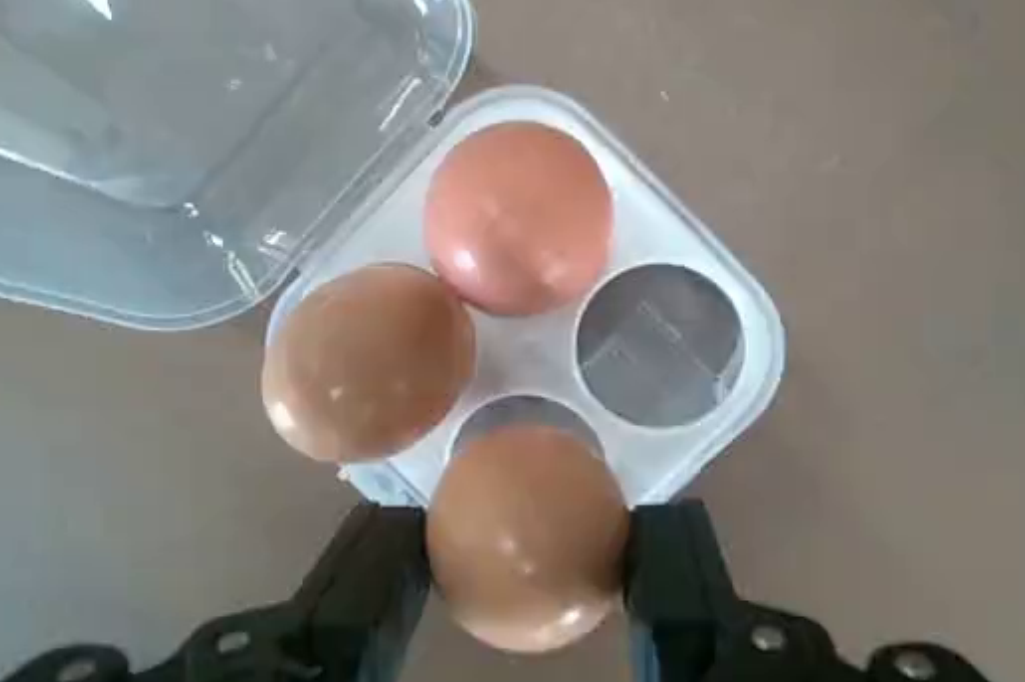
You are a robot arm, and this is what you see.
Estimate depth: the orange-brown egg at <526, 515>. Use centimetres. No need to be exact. 12
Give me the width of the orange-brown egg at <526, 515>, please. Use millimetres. 32
